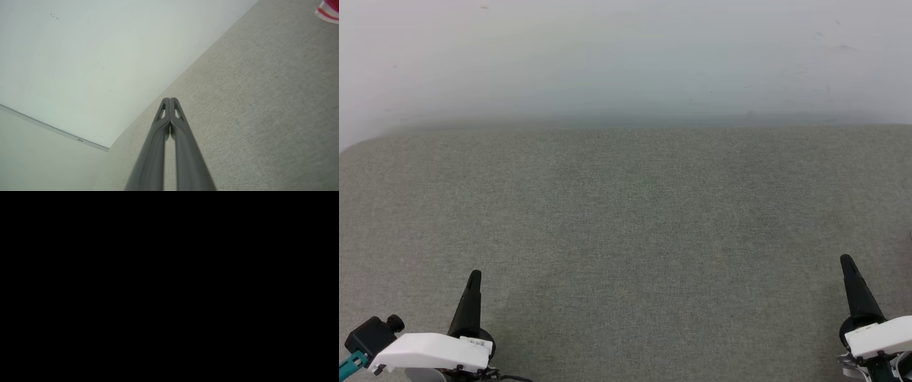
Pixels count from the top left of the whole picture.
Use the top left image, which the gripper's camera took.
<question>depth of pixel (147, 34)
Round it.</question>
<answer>Approx. 21 in</answer>
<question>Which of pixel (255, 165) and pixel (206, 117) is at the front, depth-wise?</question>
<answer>Pixel (255, 165)</answer>
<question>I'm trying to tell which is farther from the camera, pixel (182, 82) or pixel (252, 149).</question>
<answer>Pixel (182, 82)</answer>
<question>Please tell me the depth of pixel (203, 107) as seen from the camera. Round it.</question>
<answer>Approx. 10 in</answer>
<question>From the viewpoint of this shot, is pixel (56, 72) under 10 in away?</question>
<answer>No</answer>
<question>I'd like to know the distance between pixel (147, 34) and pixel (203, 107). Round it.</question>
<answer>Approx. 17 in</answer>
